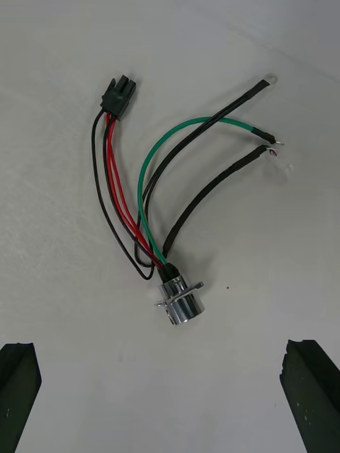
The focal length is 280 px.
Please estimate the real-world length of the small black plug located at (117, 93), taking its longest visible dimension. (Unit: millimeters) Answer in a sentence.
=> The object referred to as the small black plug located at (117, 93) is roughly 24mm long.
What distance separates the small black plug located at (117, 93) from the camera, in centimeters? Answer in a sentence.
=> The distance between the lens and the small black plug located at (117, 93) is 17.0cm.
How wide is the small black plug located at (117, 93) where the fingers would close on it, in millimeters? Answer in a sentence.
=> From the image, the width of the small black plug located at (117, 93) is estimated at 15mm.
